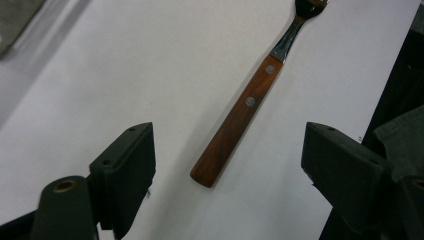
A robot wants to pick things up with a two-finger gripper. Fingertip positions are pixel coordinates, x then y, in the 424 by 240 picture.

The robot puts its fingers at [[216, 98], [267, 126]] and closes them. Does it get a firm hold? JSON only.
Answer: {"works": true}

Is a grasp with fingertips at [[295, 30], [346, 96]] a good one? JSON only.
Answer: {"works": false, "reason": "slips"}

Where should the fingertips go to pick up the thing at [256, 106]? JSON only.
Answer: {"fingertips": [[229, 81], [274, 110]]}

